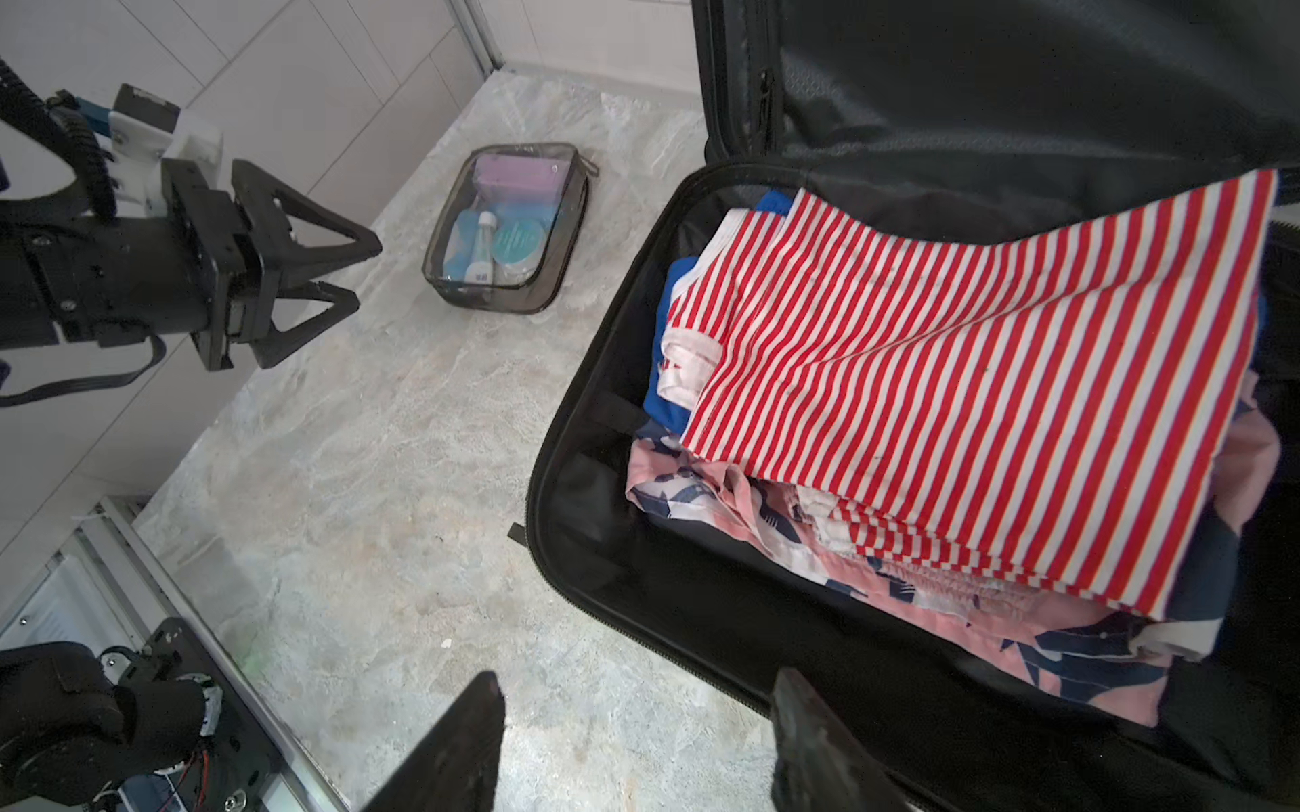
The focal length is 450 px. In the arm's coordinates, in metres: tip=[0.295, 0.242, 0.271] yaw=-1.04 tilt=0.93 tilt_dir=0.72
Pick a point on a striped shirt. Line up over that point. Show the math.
Striped shirt: at (984, 380)
Where the gripper would land: (696, 674)
Error right in the image ≈ 0.166 m
Error up in the image ≈ 0.135 m
Image right, in the arm's axes = (cos(yaw), sin(yaw)) = (cos(-1.04), sin(-1.04)) = (0.506, -0.862)
Image up, in the arm's axes = (-sin(yaw), cos(yaw)) = (0.862, 0.506)
Move = error right · image right + error up · image up = 0.166 · (0.506, -0.862) + 0.135 · (0.862, 0.506) = (0.200, -0.075) m
Target = tip + move = (0.295, 0.242) + (0.200, -0.075) = (0.495, 0.167) m
Distance to move = √(0.200² + (-0.075)²) = 0.214 m
Lined up to begin with (within 0.02 m)? 0.214 ≥ 0.02, so no
